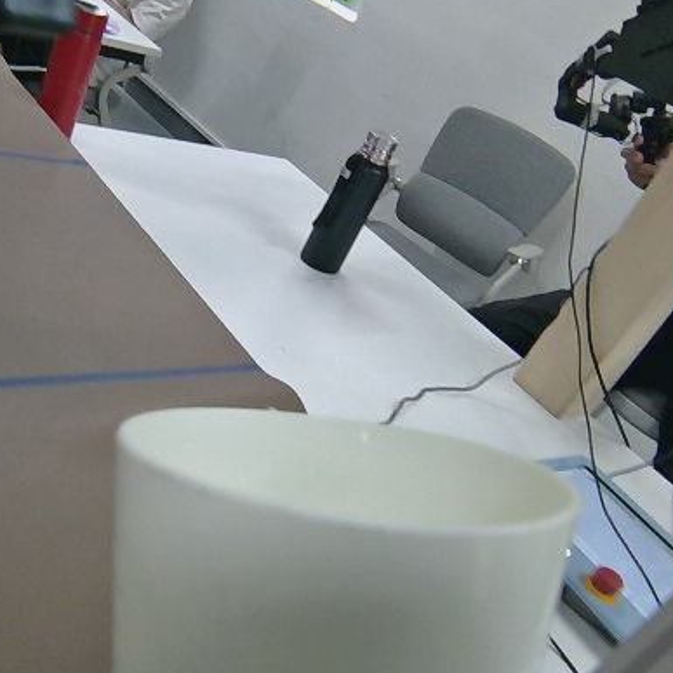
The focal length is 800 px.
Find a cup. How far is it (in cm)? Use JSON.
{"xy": [338, 586], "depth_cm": 12.0}
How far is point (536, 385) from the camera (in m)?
1.181
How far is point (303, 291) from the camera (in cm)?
118.9
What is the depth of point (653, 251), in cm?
106.0
